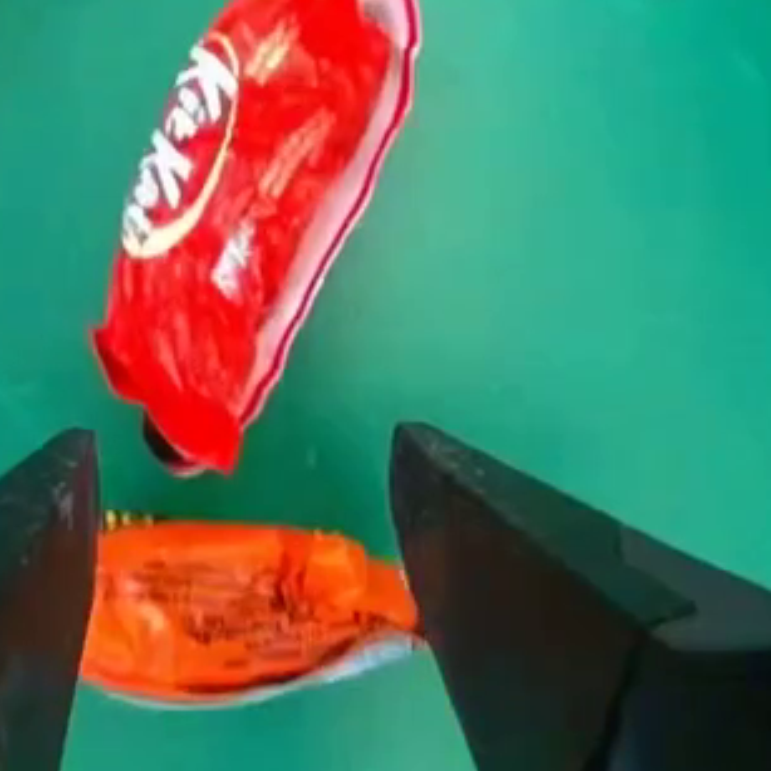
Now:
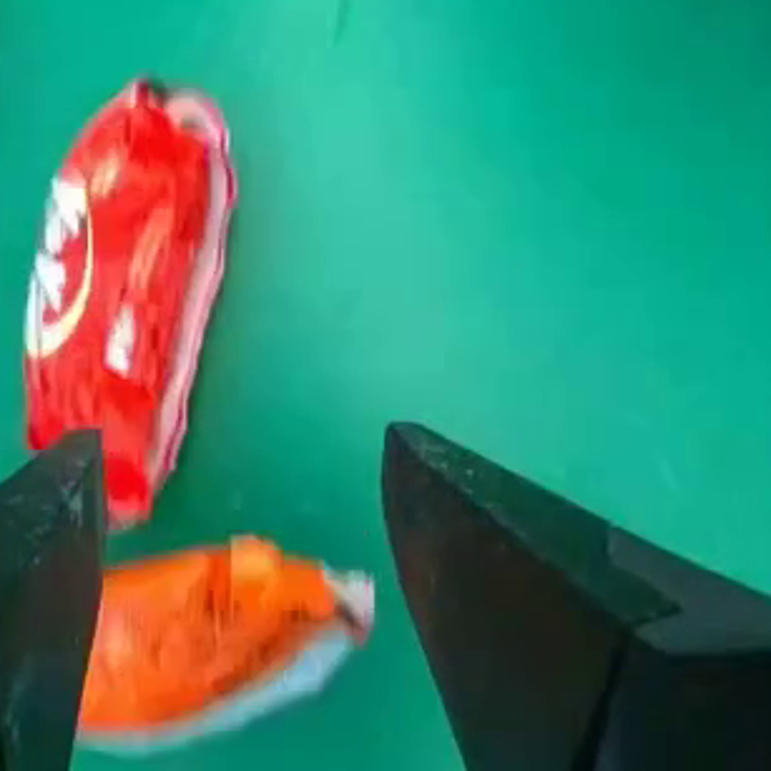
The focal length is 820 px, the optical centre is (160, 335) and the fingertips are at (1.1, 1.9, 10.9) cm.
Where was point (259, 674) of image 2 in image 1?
[314, 670]
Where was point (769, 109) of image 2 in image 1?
out of view
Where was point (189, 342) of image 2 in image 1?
[310, 273]
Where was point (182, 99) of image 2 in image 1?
out of view
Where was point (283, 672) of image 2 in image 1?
[335, 666]
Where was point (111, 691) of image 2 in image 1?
[149, 655]
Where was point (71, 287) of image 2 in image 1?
[193, 186]
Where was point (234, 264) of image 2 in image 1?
[384, 189]
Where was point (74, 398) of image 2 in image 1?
[167, 314]
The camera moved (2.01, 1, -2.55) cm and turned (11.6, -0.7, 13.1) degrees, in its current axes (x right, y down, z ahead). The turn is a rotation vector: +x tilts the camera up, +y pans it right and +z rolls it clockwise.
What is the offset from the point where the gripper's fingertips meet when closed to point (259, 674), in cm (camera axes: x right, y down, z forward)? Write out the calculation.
Same point in image 1: (314, 670)
Lens distortion: small
Corrected for the turn = (314, 670) rotated by (-11.6, 0.7, -13.1) degrees = (442, 832)
Disparity in x = 442 - 259 = 183 px
Pixels from centre = 442 - 160 = 282 px
Depth = (focal length * move right - pixels from centre * move ahead) / disparity = (820 * 2.01 - 282 * (-2.55)) / 183 = (1648.2 - (-719.1)) / 183 = 2367.3 / 183 = 12.9 cm
Right of the camera = (x - centre x) * depth / focal length = (259 - 160) * 12.9 / 820 = 1.6 cm
Down from the camera = (y - centre y) * depth / focal length = (674 - 335) * 12.9 / 820 = 5.3 cm
Offset = (right, down, depth) - fingertips = (1.6, 5.3, 12.9) - (1.1, 1.9, 10.9) = (0.5, 3.4, 2.0) cm
Is that point where the fingertips would close? no
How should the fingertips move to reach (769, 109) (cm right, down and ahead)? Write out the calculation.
Same point in image 1: out of view, so can't triangulate
Depth ≈ 15.6 cm
Right of the camera ≈ 11.8 cm
Down from the camera ≈ -4.4 cm
Offset = (right, down, depth) - fingertips = (11.8, -4.4, 15.6) - (1.1, 1.9, 10.9) = (10.7, -6.3, 4.7) cm
Is that point where the fingertips would close? no
